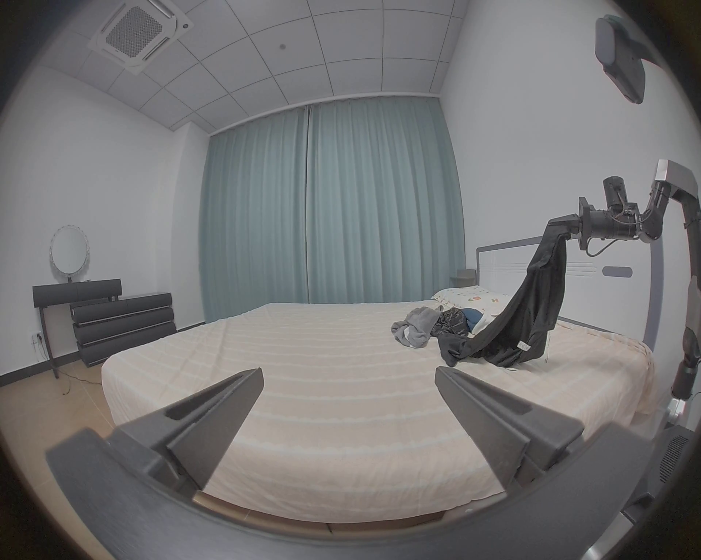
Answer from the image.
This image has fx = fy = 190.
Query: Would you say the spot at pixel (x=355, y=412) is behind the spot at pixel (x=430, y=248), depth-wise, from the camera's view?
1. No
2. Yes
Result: 1
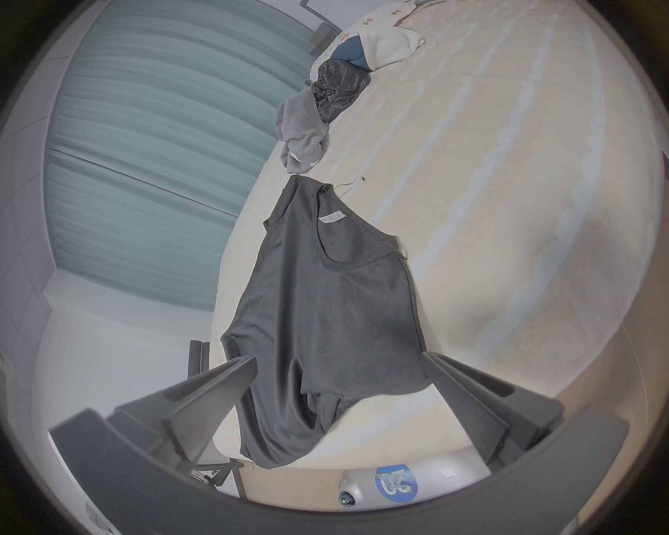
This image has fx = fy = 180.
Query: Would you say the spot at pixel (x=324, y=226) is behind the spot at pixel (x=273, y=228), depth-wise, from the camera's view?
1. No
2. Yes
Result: 1
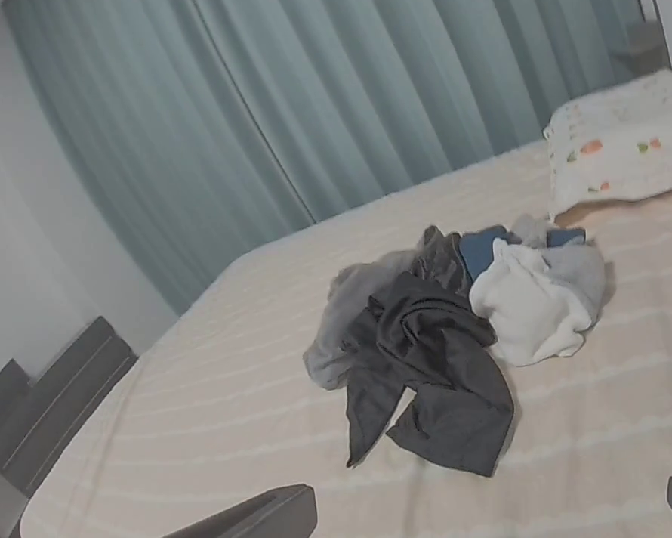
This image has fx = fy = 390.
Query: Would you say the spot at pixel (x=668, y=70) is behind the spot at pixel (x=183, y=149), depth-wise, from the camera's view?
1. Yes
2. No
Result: 2
